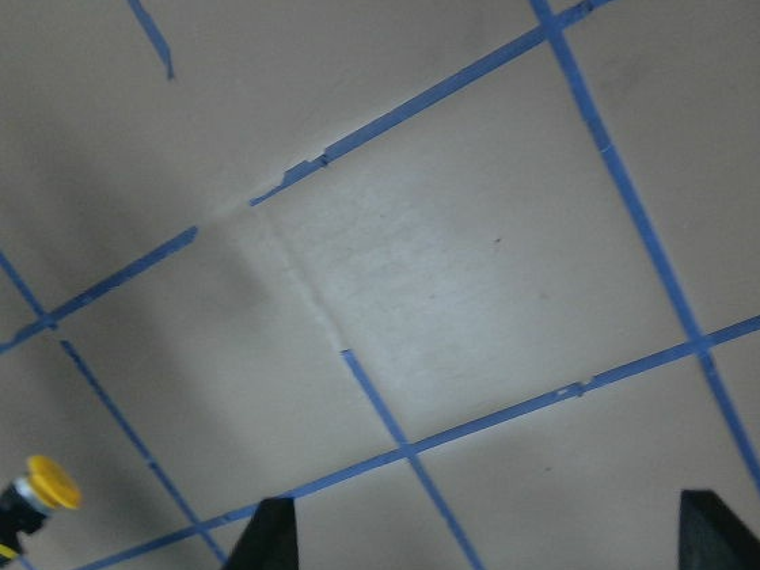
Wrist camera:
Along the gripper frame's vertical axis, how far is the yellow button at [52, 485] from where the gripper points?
The gripper should go 112 mm down.
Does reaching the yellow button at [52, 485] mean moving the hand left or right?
Left, as far as I can tell.
